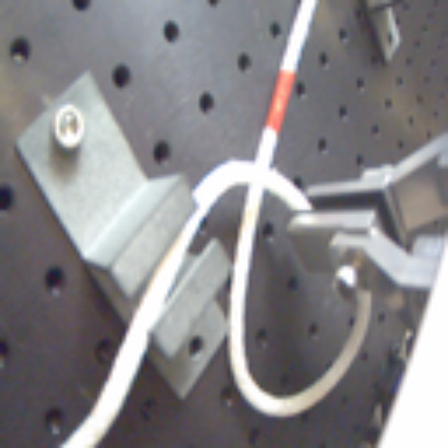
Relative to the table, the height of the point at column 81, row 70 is 0 millimeters.
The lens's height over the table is 116 millimeters.
